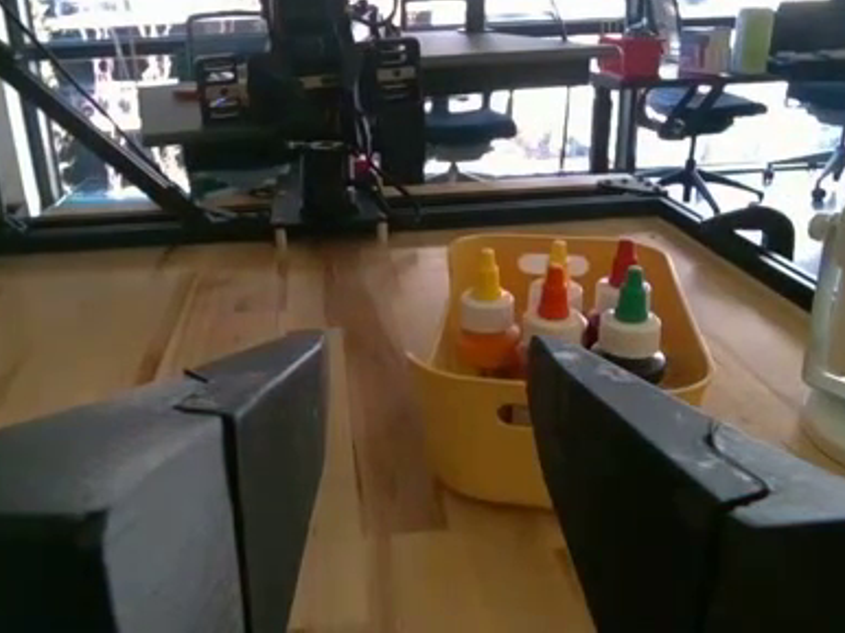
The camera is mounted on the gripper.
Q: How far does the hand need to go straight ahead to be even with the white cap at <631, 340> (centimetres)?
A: ~19 cm.
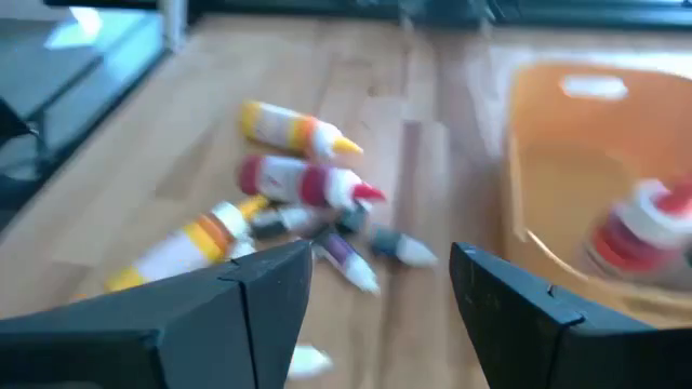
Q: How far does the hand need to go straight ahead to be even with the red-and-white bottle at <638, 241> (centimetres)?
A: ~6 cm.
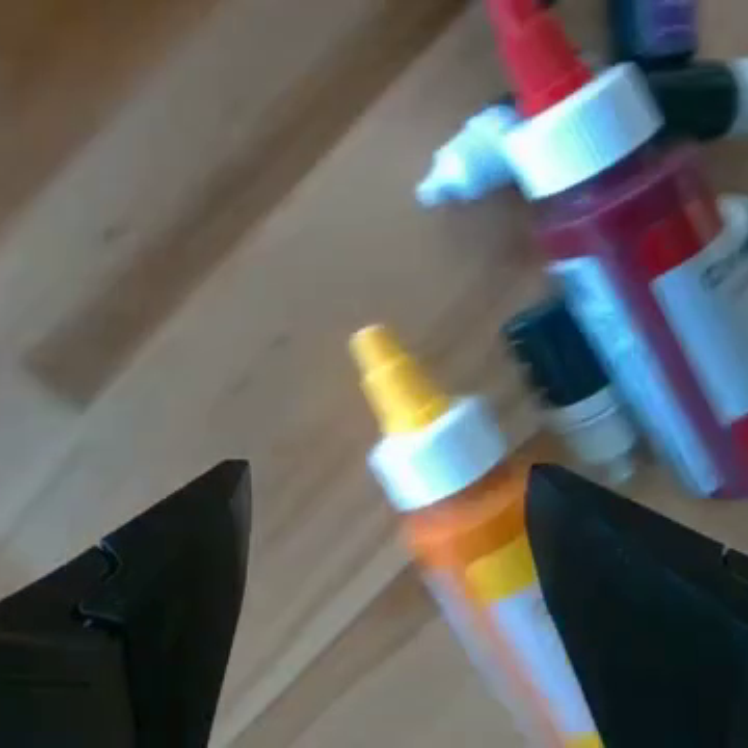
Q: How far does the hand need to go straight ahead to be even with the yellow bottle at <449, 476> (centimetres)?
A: ~3 cm.
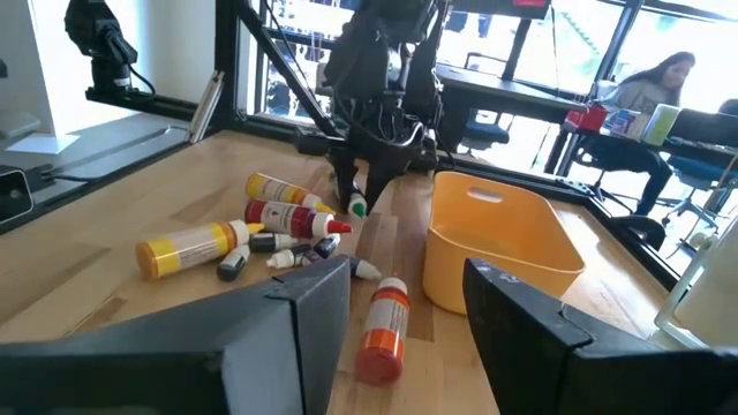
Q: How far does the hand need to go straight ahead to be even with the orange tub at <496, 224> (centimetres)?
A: ~36 cm.
